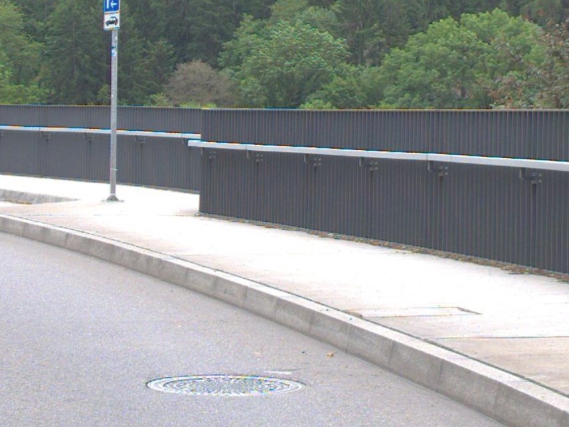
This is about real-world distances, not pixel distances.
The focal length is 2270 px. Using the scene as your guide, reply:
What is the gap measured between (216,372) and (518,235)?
6.67 meters

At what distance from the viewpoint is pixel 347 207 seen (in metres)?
23.9

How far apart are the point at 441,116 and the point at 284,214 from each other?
196 inches

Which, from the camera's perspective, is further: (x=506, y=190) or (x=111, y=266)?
(x=111, y=266)

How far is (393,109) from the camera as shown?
22.6m

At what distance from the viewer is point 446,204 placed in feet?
69.3

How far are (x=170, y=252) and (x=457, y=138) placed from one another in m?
2.81

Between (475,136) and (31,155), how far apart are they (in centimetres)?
2293

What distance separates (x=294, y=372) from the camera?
1306 cm

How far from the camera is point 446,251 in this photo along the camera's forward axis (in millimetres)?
20854

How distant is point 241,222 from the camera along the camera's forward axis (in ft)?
84.7

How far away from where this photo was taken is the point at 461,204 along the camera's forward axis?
820 inches

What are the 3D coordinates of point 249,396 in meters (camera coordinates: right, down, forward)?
(-0.19, 0.97, 12.12)

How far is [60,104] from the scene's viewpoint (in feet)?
135

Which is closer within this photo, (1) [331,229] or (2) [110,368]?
(2) [110,368]

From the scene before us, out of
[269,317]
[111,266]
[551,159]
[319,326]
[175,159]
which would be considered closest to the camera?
[319,326]

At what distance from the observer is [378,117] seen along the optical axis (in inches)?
907

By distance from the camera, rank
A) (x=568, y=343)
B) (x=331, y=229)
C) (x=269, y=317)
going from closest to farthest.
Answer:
(x=568, y=343)
(x=269, y=317)
(x=331, y=229)

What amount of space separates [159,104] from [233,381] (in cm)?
2483

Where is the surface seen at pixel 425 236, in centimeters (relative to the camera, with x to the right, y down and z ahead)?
(134, 22, 2163)

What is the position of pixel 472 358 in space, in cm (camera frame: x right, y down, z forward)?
(100, 77, 1224)

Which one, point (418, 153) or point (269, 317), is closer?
point (269, 317)

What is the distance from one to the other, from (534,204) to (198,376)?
21.9 feet
